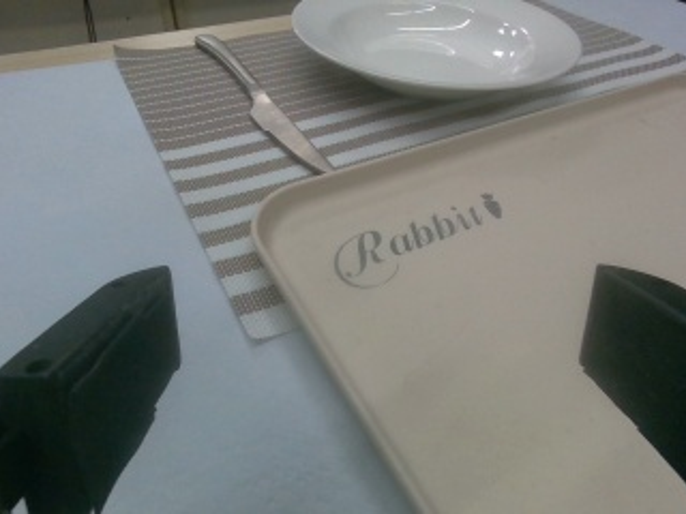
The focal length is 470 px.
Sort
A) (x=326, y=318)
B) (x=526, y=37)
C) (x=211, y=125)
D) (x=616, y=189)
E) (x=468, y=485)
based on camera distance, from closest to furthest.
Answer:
(x=468, y=485), (x=326, y=318), (x=616, y=189), (x=211, y=125), (x=526, y=37)

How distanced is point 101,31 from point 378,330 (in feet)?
4.37

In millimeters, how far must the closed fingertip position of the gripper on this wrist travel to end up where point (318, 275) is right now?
96

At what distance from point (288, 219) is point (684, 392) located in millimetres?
181

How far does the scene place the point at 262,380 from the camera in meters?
0.17

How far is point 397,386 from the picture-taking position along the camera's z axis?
173mm

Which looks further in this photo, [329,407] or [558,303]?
[558,303]

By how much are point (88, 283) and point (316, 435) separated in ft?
0.39

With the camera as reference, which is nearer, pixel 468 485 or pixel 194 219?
pixel 468 485

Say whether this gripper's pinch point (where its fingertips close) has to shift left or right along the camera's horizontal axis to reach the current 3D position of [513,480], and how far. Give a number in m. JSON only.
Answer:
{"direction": "right", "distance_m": 0.048}

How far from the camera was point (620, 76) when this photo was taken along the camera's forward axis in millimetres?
377

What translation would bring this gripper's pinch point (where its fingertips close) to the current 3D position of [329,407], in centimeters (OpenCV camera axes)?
(-1.3, 4.7, 5.3)

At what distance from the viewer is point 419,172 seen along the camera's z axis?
0.26 metres

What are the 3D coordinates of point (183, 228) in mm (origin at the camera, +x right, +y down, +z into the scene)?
(-78, -14, 226)

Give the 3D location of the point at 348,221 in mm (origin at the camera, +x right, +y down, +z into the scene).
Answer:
(3, -18, 232)

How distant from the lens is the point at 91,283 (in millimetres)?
199

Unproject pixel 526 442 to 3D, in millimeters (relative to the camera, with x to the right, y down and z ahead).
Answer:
(63, 64, 161)

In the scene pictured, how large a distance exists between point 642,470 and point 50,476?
0.575 ft

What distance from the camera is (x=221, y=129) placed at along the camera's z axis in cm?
29.1

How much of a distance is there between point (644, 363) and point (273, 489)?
0.11 m

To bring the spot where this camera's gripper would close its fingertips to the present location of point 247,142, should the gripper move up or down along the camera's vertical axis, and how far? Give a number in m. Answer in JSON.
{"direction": "up", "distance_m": 0.077}

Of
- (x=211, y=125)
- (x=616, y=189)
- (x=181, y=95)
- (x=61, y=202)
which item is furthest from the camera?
(x=181, y=95)

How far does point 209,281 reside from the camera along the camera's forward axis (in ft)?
0.67

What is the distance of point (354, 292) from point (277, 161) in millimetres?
107

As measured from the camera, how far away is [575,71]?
37.6 centimetres

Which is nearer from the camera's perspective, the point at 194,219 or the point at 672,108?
the point at 194,219

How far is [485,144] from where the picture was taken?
0.28m
